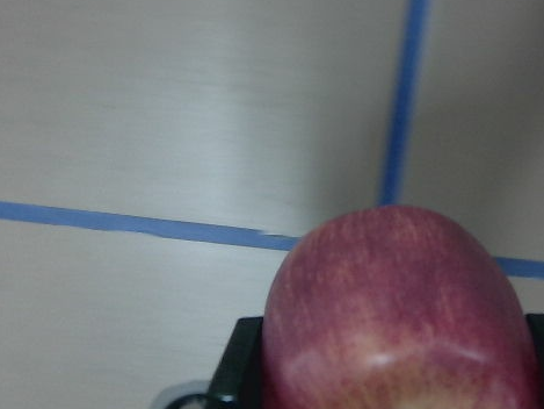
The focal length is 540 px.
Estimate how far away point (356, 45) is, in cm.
26.1
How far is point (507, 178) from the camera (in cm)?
27.2
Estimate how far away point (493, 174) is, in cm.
27.2
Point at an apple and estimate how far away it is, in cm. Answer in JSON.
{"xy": [392, 317], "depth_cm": 12.3}
